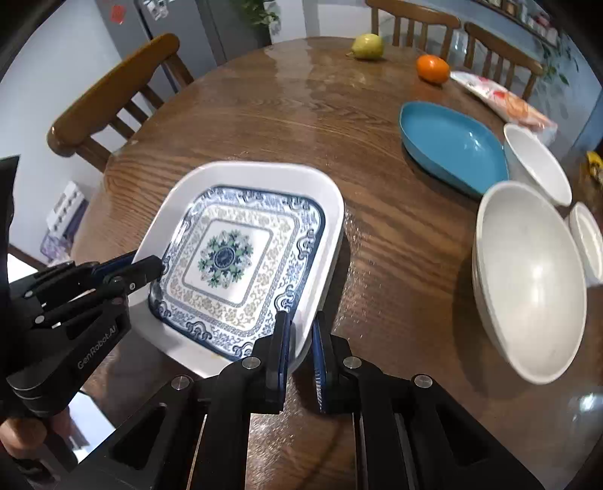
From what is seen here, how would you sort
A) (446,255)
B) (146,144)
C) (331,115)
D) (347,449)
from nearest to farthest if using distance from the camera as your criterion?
(347,449) → (446,255) → (331,115) → (146,144)

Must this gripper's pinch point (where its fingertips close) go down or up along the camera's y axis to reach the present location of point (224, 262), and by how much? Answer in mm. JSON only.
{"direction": "up", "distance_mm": 34}

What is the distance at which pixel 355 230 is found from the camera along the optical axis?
0.557 ft

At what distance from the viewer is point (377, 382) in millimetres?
66

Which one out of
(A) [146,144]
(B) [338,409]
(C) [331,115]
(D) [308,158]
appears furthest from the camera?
(A) [146,144]

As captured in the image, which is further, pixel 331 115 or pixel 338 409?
pixel 331 115

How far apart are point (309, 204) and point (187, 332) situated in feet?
0.40

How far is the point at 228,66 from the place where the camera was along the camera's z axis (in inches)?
13.81

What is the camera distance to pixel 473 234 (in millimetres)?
158

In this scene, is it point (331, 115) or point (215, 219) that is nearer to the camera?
point (215, 219)

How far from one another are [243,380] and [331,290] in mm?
97

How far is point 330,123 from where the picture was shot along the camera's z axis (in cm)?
22.3

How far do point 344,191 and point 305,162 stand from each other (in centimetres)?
4.9

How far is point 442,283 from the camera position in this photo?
14.7 centimetres

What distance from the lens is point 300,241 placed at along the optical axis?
150mm

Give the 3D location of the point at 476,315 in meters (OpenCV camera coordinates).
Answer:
(0.133, 0.043, 0.134)

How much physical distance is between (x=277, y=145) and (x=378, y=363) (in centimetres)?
21.2

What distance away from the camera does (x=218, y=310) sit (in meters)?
0.14

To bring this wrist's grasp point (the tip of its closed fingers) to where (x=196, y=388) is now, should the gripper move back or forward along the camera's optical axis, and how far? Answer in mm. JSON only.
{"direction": "back", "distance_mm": 63}

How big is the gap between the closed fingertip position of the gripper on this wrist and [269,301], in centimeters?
2.4

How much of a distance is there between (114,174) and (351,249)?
34.3cm

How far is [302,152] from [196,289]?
0.510 feet

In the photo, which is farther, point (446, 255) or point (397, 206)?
point (397, 206)

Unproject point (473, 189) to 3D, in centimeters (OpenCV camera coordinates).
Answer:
(14.5, -5.7, 14.8)

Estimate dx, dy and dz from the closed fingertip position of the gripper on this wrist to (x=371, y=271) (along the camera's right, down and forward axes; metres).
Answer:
(0.049, -0.028, 0.027)

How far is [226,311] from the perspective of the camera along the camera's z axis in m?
0.14

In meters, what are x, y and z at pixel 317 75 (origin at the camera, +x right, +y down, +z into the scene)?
(0.028, -0.284, 0.280)
